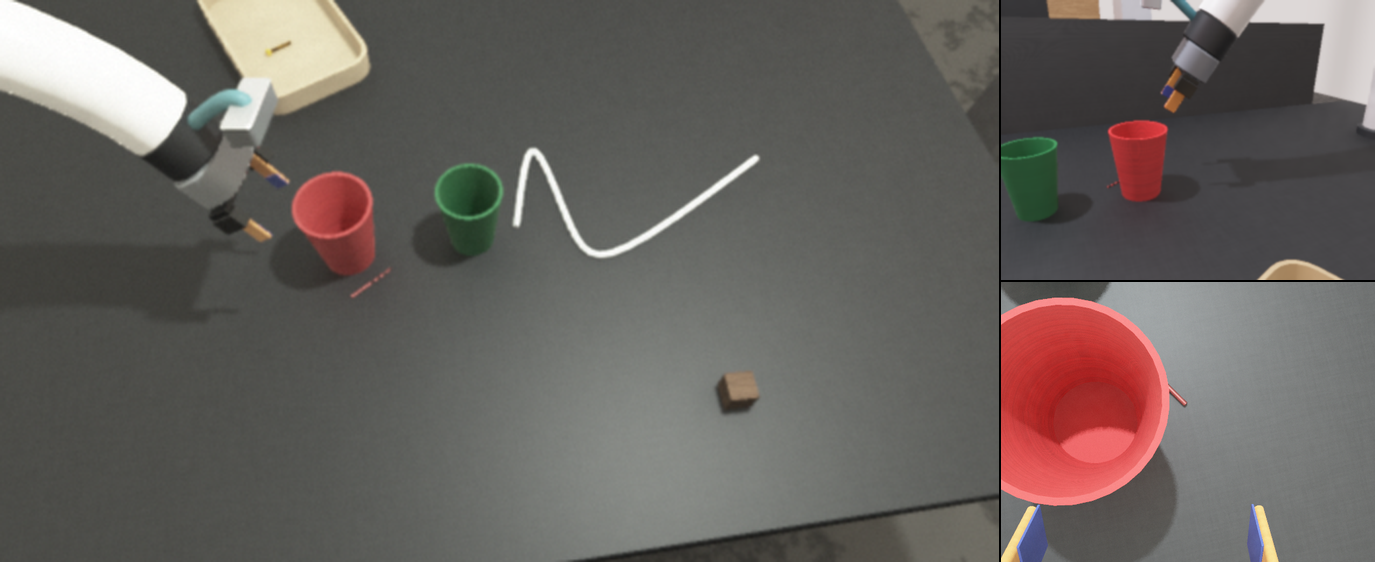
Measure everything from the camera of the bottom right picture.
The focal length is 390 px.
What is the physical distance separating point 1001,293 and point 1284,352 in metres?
0.190

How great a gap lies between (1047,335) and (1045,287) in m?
0.097

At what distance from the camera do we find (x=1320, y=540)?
26.3cm

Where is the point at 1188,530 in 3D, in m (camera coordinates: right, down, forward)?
(0.000, 0.070, 0.255)

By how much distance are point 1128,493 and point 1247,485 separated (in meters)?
0.078

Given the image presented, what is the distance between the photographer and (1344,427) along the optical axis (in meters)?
0.272

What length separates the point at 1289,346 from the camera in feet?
0.899

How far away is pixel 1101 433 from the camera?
0.825 feet

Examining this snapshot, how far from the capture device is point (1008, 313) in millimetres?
157

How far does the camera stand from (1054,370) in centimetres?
21.6

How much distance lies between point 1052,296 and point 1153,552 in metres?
0.179

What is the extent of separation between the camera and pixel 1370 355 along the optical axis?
0.280 m

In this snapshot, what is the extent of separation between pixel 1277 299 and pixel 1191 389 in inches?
3.52

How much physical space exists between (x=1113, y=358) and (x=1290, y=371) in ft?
0.419

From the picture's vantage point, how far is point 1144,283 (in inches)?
10.54

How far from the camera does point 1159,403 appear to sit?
0.548ft

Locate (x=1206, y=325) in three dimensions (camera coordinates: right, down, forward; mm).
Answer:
(12, -66, 269)

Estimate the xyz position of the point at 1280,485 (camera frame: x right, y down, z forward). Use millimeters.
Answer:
(62, 43, 264)
